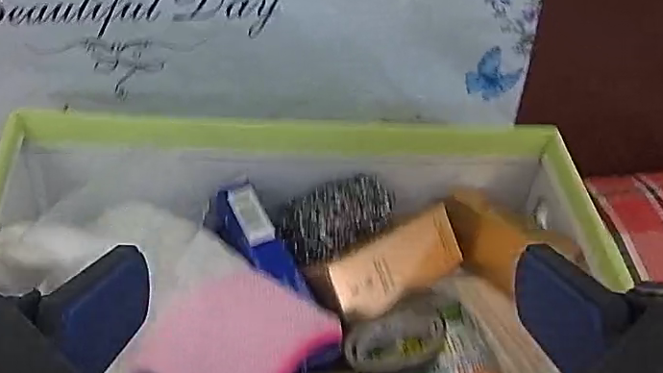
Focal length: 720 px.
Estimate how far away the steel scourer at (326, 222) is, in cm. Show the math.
Actual size ~ 5.8 cm
Endpoints: (285, 244), (388, 190)
Size in the image = sqrt((388 - 285)**2 + (244 - 190)**2) = 116 px
Distance from the camera = focal length * actual size / size in the image = 720 * 5.8 / 116 = 36.0 cm
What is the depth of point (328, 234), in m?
0.328
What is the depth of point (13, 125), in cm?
31.7
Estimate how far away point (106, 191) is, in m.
0.341
